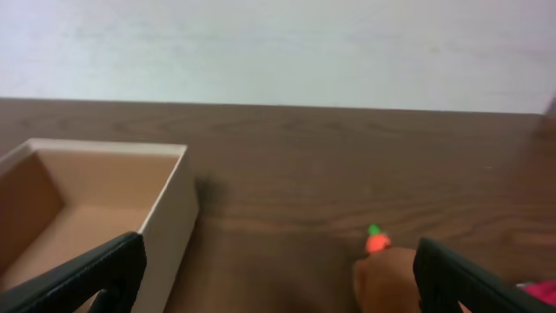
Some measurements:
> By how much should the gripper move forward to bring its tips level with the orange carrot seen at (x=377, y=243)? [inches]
5.7 inches in the pointing direction.
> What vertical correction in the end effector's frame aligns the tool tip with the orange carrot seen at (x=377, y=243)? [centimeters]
It's 12.2 centimeters down in the gripper's frame.
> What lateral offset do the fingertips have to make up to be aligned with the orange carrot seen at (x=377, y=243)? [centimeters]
9.9 centimeters to the right, roughly.
